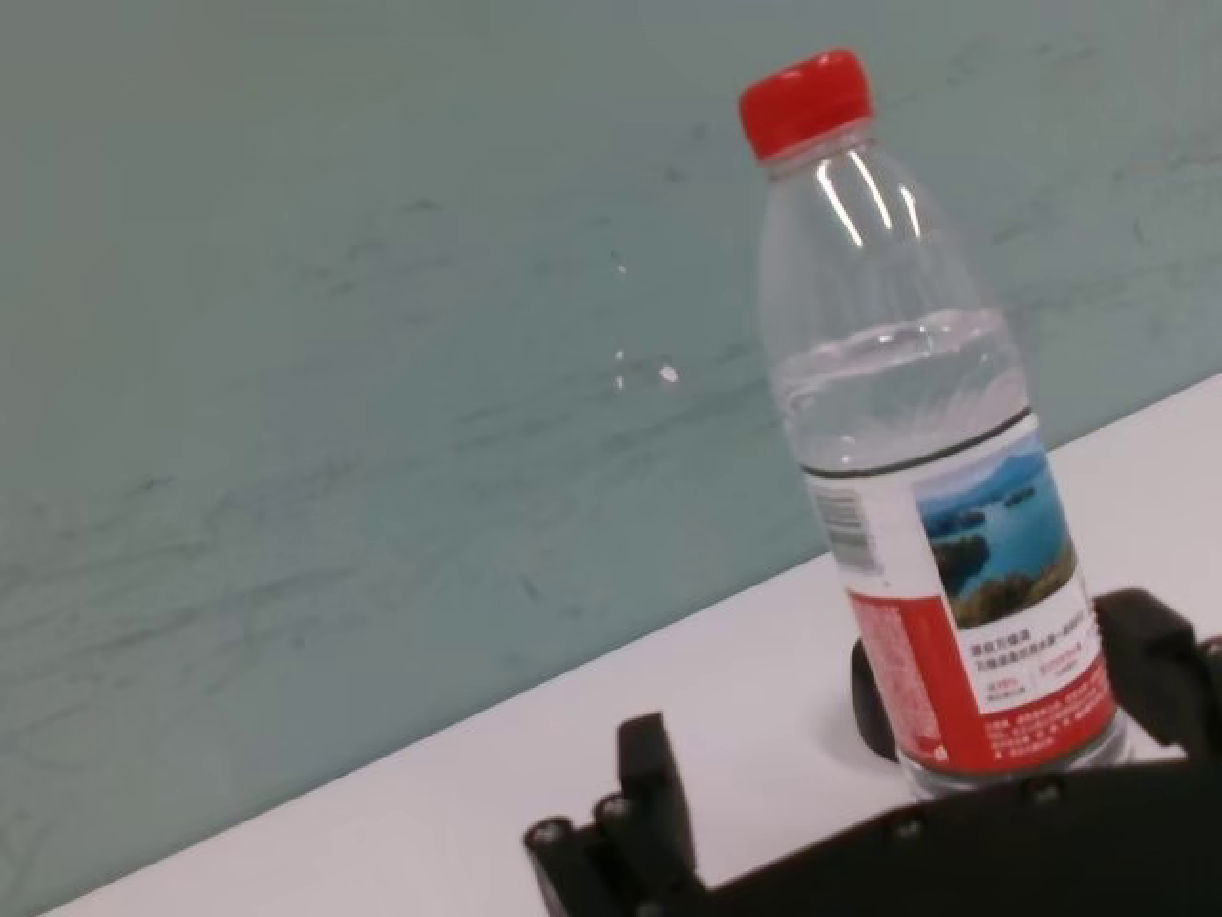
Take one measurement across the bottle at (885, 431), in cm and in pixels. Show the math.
True size ~ 6.1 cm
Opposite edges: (796, 458), (1025, 390)
Apparent size = sqrt((1025 - 796)**2 + (458 - 390)**2) = 239 px
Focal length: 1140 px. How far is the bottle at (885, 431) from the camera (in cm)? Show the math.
Distance from the camera = focal length * true size / apparent size = 1140 * 6.1 / 239 = 29.1 cm
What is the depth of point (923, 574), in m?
0.30
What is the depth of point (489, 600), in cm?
57.4
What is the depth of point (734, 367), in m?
0.60
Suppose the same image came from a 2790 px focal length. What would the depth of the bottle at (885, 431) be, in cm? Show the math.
Distance from the camera = focal length * true size / apparent size = 2790 * 6.1 / 239 = 71.2 cm
